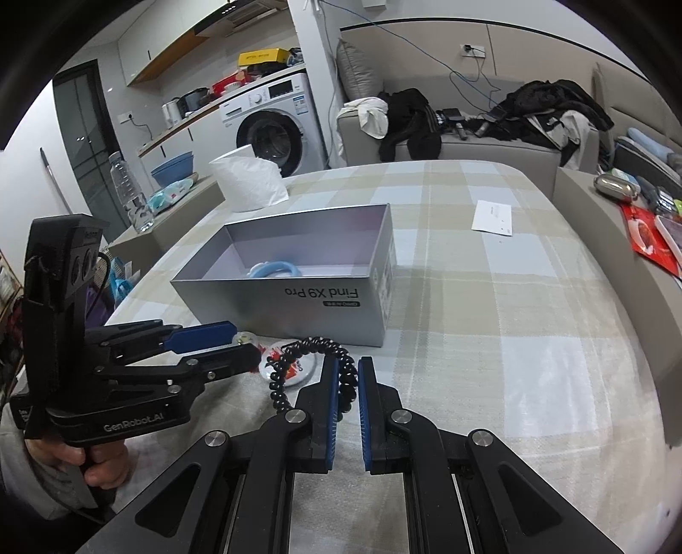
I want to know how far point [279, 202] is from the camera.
453 millimetres.
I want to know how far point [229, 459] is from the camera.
60 millimetres.
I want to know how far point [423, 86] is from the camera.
1190 millimetres.
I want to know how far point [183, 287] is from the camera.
194 millimetres.
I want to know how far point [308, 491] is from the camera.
116 millimetres.
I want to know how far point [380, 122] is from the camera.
982 millimetres.
